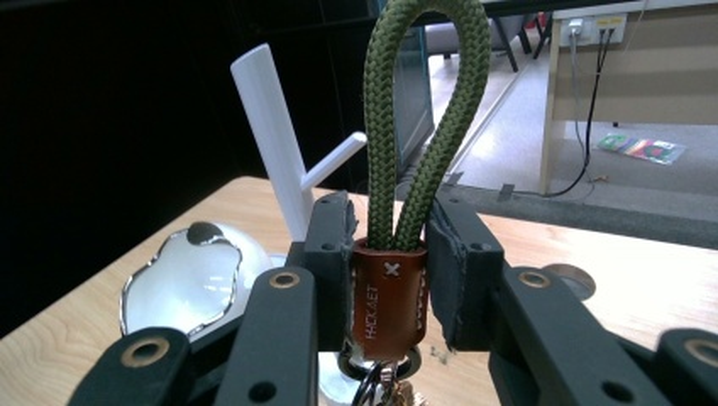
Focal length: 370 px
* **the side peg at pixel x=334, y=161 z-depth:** 18.1 centimeters
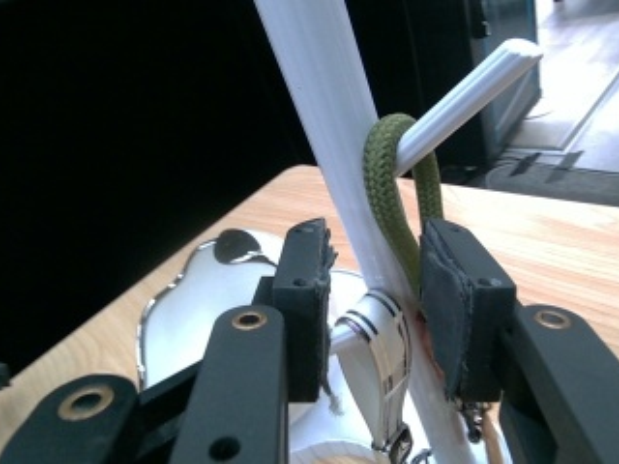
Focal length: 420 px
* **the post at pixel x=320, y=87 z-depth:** 10.0 centimeters
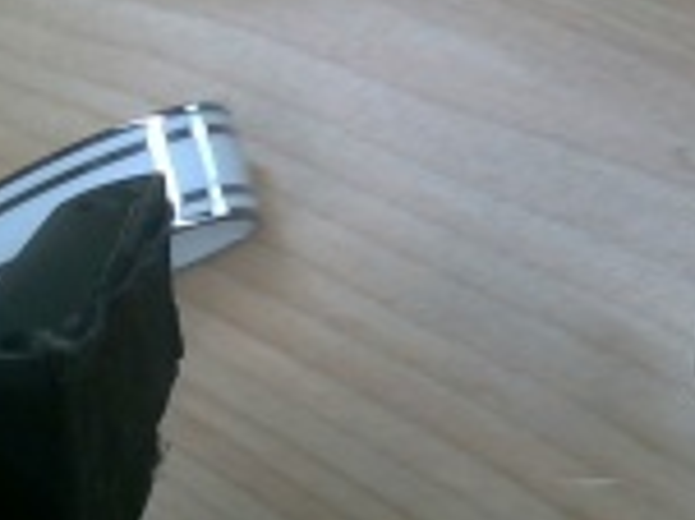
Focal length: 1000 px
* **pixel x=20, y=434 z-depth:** 7.0 centimeters
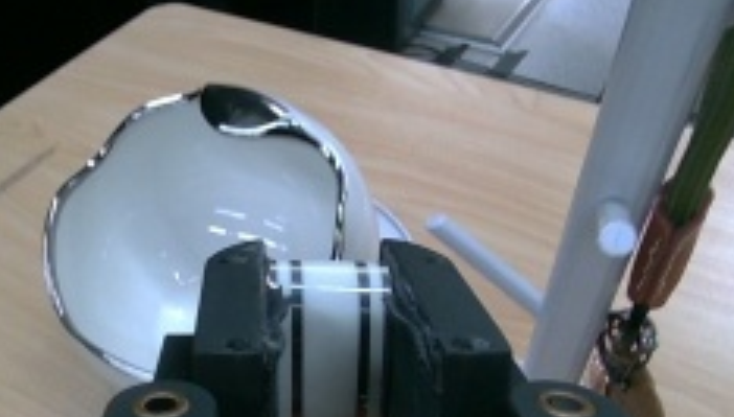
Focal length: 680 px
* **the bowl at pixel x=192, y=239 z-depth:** 31.0 centimeters
